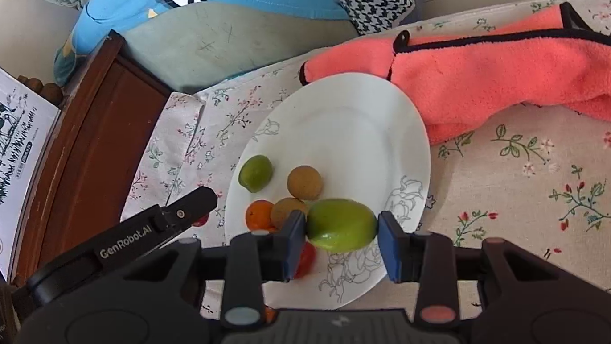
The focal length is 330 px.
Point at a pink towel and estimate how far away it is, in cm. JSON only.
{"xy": [545, 77], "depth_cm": 17.6}
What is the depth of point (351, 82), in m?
0.289
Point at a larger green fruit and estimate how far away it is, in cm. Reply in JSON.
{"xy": [342, 225], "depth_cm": 13.2}
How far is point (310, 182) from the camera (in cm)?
25.4
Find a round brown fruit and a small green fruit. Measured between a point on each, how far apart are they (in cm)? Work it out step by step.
Round brown fruit: pixel (304, 183), depth ≈ 25.4 cm
Small green fruit: pixel (255, 173), depth ≈ 29.4 cm
Gap in the image plane ≈ 4.9 cm
Depth gap = 29.4 - 25.4 = 4.0 cm
Total distance = sqrt(gap in the image plane^2 + depth gap^2) = sqrt(4.9^2 + 4.0^2) = 6.3 cm
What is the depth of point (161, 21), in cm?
37.1
